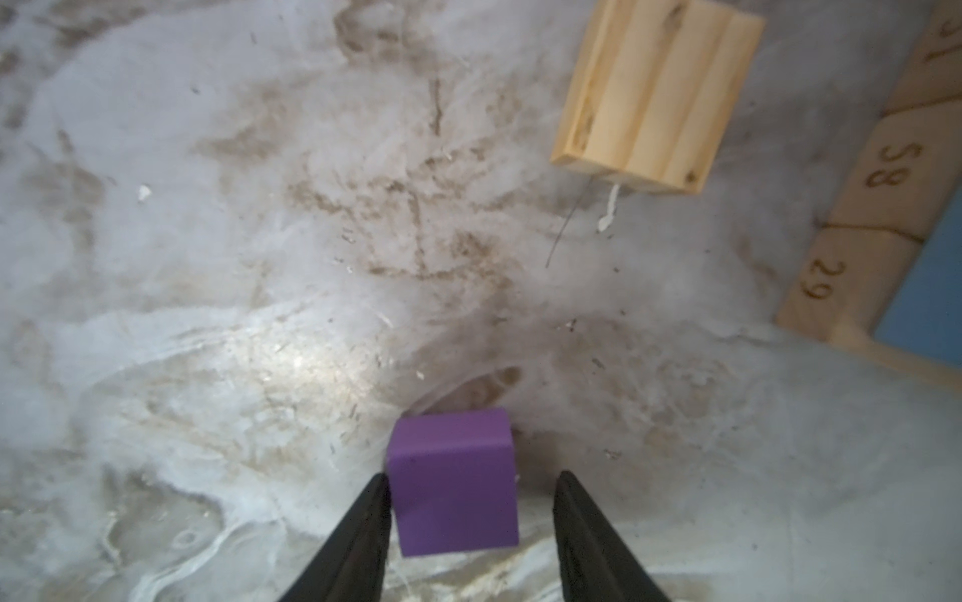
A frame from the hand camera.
1. In a vertically flipped version of this photo, is the tan cube at <666, 53> on the left or right?
right
2. Rejecting the object shown higher in the frame, which of the tan cube at <666, 53> or the purple cube at <449, 452> would be chosen?
the purple cube
3. If the image were displayed upside down on a monitor, which of the tan cube at <666, 53> or the purple cube at <449, 452> would a viewer see further up the screen?
the purple cube
